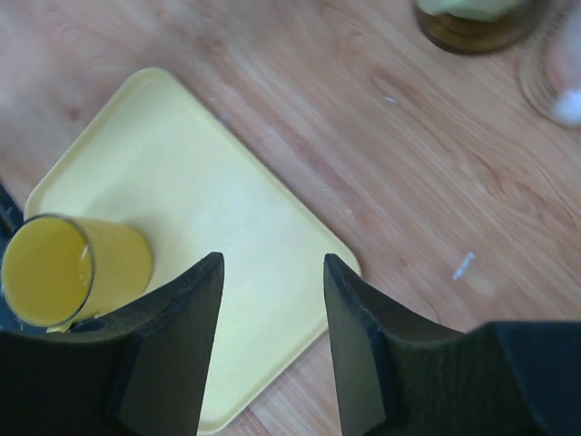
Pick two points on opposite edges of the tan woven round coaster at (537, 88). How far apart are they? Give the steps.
Physical size ~ 7.6 cm
Opposite edges: (538, 111), (546, 18)
Size in pixels = sqrt((546 - 538)**2 + (111 - 18)**2) = 93 px
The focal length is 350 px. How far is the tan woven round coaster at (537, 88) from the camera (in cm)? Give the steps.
Distance from the camera = focal length * physical size / size in pixels = 350 * 7.6 / 93 = 28.6 cm
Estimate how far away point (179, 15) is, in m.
0.363
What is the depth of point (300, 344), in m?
0.310
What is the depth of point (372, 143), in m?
0.314
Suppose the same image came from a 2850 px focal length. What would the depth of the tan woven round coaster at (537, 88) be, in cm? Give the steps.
Distance from the camera = focal length * physical size / size in pixels = 2850 * 7.6 / 93 = 232.9 cm
